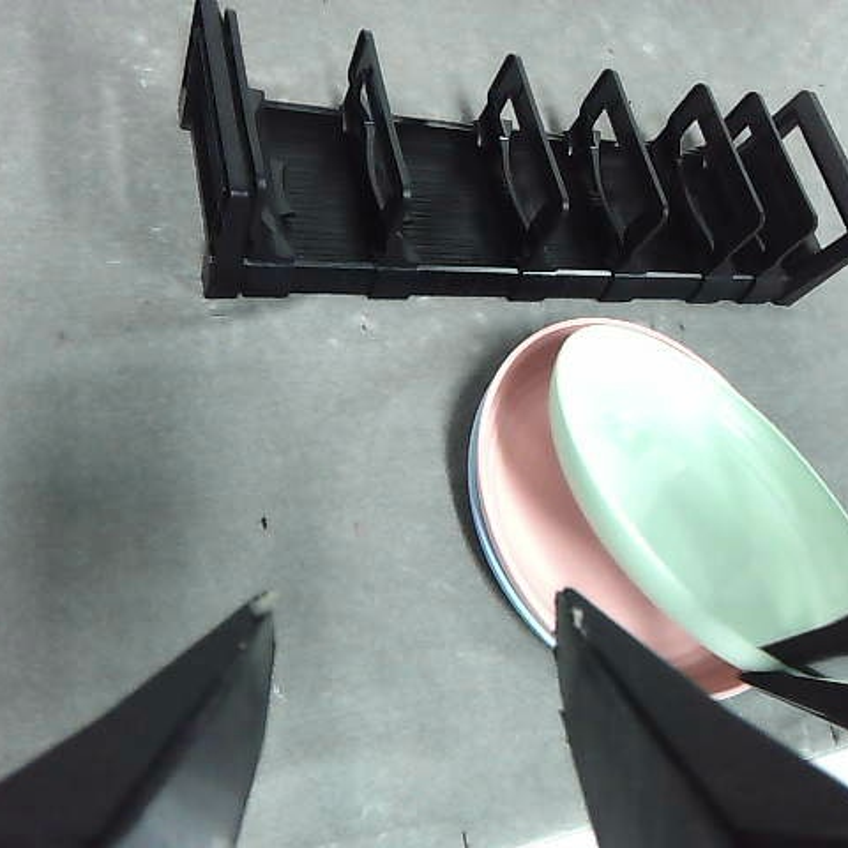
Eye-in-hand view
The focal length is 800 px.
What move in the gripper's own frame would carry the fingertips to the black slotted plastic plate rack seen at [518, 184], in centimetres? Answer in JSON. Use signs: + is right and down and forward.
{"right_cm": 5.8, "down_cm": -3.9, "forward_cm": 37.6}
